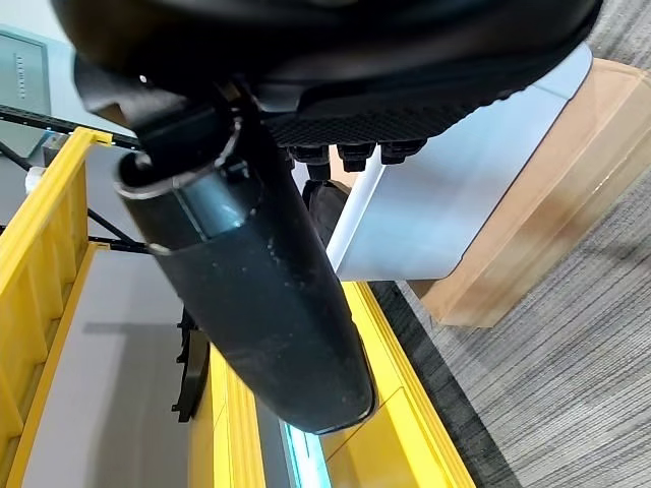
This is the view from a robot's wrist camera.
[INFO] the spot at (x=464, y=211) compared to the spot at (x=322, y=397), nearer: spot at (x=322, y=397)
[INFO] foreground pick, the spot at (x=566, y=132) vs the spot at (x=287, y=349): spot at (x=287, y=349)
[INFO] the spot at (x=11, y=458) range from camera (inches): 21.4
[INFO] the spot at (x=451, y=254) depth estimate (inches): 22.5
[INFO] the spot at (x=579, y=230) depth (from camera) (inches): 21.5
